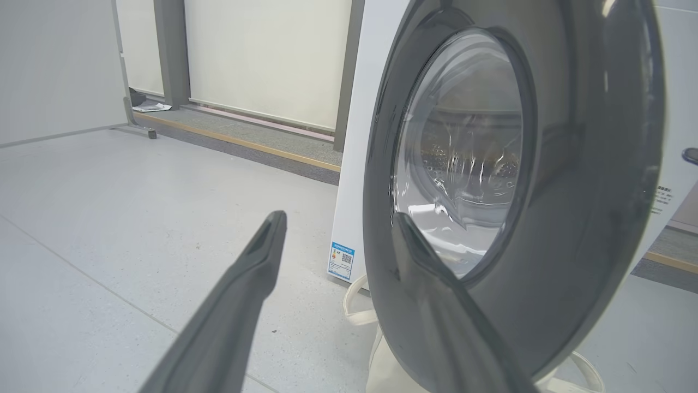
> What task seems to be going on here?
Handling a washing machine door
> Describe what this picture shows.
Two dark gripper fingers reach toward the open round door of a white front-loading washing machine, with a cream bag on the pale floor below it.
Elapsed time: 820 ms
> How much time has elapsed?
The elapsed time is 820 ms.
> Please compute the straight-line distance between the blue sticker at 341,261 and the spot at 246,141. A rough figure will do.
104cm
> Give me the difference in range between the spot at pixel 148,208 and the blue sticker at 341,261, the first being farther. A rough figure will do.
23cm
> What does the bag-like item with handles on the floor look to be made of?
Off-white fabric
